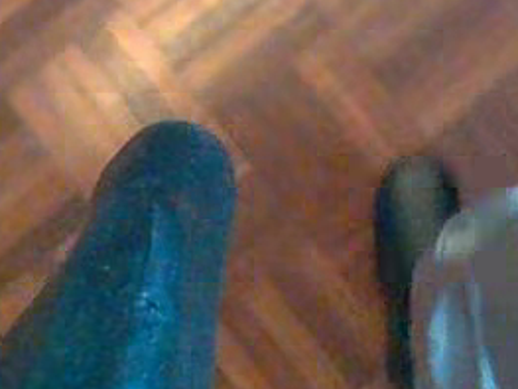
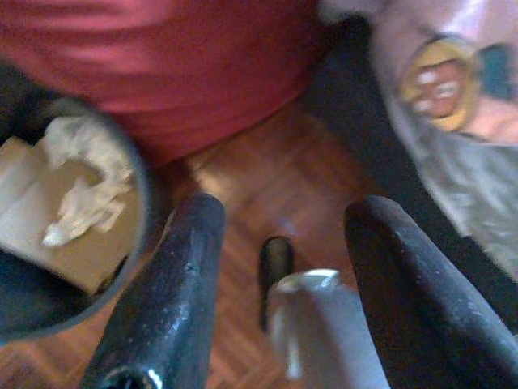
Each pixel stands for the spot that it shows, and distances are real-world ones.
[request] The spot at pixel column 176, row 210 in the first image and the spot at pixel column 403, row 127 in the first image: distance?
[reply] 22.6 inches
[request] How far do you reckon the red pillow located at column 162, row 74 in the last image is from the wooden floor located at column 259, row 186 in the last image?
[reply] 14.4 inches
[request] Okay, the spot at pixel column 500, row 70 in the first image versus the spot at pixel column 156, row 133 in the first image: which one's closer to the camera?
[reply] the spot at pixel column 156, row 133 in the first image
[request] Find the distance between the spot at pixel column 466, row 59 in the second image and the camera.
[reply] 10.2 inches
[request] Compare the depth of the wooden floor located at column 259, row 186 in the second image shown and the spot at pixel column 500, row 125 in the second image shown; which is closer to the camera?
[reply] the spot at pixel column 500, row 125 in the second image shown
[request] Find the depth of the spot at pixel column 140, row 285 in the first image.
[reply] 2.7 inches
